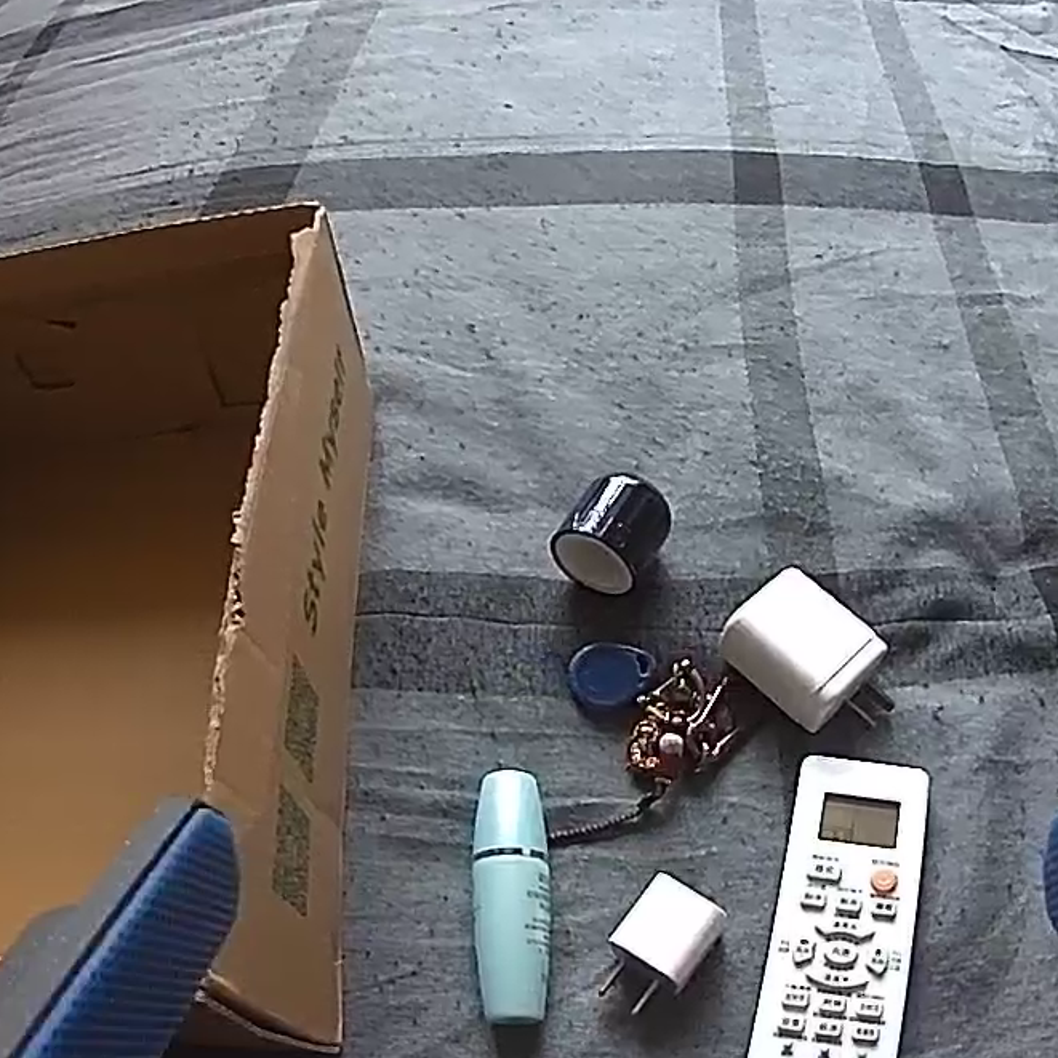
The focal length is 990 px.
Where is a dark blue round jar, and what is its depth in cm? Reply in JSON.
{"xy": [607, 532], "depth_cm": 37.3}
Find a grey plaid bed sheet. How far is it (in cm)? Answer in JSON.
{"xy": [828, 180], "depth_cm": 55.6}
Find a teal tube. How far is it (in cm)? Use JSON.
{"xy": [511, 892], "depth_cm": 30.1}
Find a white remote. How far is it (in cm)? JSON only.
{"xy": [839, 943], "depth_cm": 29.5}
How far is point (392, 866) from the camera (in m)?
0.322
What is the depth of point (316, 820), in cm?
29.0
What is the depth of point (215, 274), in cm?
37.6
